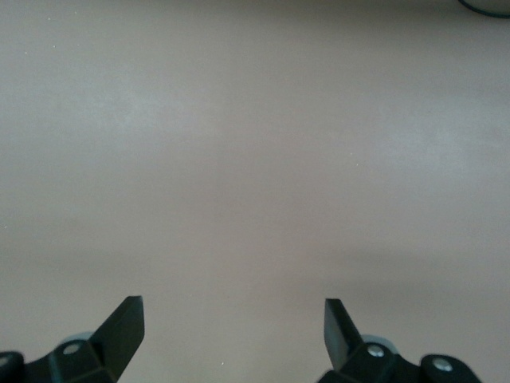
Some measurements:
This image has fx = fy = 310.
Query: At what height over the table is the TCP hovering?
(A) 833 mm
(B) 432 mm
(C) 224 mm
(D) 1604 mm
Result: B
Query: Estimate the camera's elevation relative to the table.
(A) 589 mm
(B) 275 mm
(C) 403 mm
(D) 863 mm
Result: A
